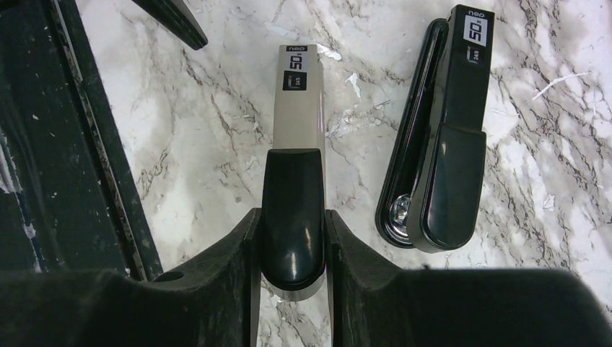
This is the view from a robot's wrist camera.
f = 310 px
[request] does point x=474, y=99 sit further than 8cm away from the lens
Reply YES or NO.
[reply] YES
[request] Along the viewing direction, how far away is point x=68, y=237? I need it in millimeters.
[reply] 232mm
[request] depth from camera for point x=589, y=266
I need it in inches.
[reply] 8.3in
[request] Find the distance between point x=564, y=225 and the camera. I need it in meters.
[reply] 0.213m
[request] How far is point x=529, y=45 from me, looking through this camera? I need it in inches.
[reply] 8.5in
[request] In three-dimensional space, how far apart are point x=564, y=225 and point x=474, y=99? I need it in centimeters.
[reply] 12.4cm
